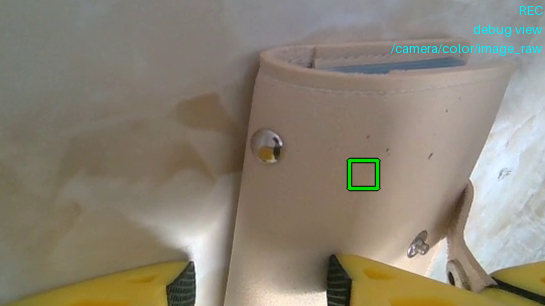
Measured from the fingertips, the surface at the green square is 1.4 inches away.
